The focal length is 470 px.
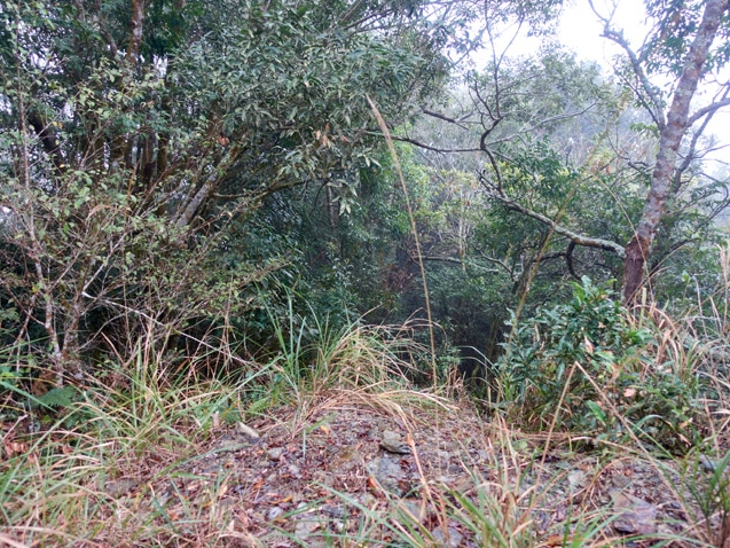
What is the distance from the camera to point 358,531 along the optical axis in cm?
131

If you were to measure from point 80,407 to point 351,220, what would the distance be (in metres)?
3.93

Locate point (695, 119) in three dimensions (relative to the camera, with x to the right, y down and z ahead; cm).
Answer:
(334, -156, 477)

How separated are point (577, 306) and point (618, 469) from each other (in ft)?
2.09

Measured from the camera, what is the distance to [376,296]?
6.57 metres

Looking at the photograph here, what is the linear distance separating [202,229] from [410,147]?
4671 millimetres

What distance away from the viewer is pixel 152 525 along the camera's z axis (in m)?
1.39

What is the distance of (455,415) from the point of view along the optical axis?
2061 mm

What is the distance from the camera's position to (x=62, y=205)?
2.45m

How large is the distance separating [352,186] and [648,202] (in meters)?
2.64

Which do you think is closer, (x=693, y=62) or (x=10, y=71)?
(x=10, y=71)

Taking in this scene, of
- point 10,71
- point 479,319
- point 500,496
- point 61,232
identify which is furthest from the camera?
point 479,319

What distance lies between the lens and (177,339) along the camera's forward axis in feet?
10.9

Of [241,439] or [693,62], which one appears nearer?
[241,439]

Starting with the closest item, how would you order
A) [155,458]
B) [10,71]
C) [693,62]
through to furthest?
[155,458] < [10,71] < [693,62]

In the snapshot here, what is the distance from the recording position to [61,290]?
2600mm

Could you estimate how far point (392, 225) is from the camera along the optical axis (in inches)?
282

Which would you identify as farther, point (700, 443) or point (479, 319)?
point (479, 319)

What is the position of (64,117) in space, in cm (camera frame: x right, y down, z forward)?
(-234, -122, 370)

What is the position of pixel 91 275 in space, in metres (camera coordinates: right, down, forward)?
(-1.58, 0.01, 2.74)

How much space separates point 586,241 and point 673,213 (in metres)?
1.16

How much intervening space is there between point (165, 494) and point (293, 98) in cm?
267

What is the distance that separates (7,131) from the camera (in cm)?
268
